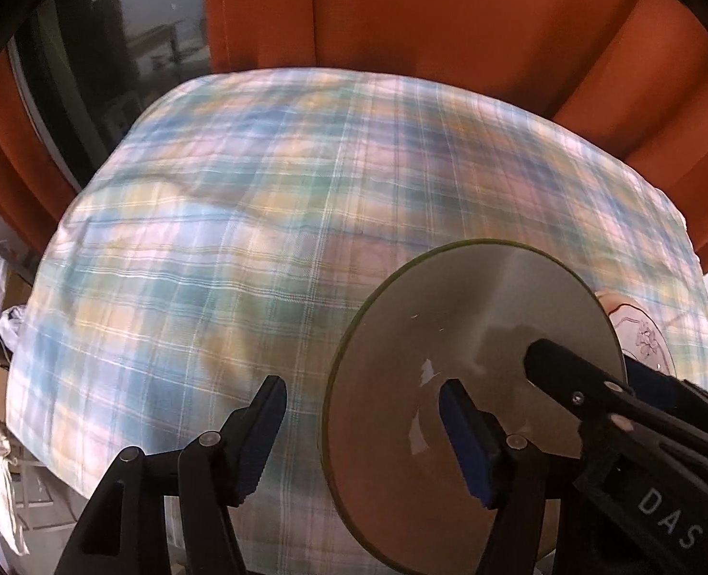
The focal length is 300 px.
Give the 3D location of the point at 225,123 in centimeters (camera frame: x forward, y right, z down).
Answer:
(29.4, -15.6, -20.2)

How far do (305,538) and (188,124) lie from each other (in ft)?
1.432

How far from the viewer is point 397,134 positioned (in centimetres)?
30.1

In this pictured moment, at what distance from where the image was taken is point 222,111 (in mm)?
307

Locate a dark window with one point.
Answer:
(118,52)

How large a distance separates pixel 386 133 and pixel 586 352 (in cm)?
29.5

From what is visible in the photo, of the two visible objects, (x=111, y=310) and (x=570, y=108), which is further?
(x=570, y=108)

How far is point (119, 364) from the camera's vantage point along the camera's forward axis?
0.162 meters

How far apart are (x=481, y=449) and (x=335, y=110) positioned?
366 mm

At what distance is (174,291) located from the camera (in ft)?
0.627

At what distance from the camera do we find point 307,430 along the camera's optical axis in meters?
0.160

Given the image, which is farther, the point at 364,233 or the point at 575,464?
the point at 364,233

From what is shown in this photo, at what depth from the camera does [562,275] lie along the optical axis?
97mm

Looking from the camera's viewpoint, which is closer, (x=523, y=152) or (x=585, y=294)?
(x=585, y=294)

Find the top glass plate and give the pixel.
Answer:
(473,334)

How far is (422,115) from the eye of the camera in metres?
0.333

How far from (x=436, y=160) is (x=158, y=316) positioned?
297 millimetres

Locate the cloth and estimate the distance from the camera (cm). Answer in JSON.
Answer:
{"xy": [286, 186], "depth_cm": 24.7}

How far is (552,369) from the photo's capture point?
92 millimetres

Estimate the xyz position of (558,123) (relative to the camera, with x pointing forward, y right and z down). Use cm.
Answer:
(38.1, 36.8, -30.8)
